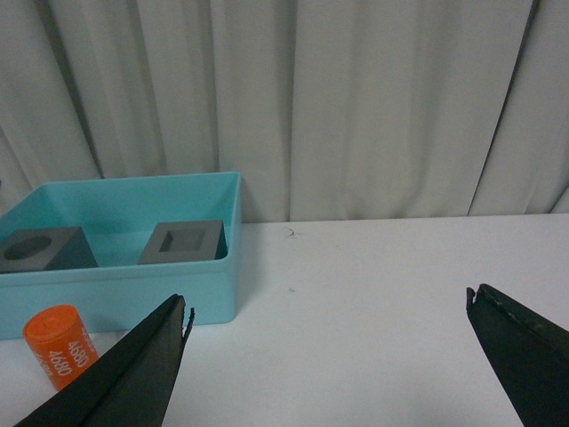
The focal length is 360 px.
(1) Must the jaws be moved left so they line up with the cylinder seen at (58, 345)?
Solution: Yes.
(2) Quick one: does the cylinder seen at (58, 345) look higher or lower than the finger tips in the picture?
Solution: Lower.
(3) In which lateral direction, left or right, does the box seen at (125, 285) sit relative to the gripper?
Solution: Left.
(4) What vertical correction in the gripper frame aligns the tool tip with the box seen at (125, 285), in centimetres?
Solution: Down: 18.2 centimetres.
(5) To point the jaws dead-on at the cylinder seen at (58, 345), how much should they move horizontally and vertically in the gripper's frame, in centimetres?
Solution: Left: 21.5 centimetres and down: 19.0 centimetres.
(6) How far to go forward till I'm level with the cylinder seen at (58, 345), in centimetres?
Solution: 14.1 centimetres.
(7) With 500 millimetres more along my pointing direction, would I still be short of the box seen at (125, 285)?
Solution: No.
